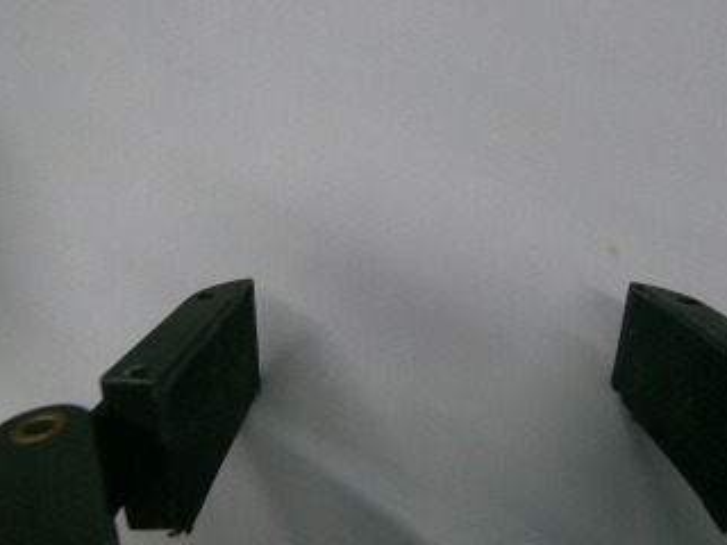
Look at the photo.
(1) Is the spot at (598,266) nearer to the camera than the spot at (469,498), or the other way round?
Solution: the spot at (469,498)
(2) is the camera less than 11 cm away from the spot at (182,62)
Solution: no
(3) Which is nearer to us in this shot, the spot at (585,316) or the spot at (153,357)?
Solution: the spot at (153,357)
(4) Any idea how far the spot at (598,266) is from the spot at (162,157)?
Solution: 11.6 cm
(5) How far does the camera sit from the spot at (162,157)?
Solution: 13.7 cm
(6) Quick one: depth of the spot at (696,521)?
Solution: 8.2 cm
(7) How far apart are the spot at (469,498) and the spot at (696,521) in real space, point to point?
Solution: 3.9 cm
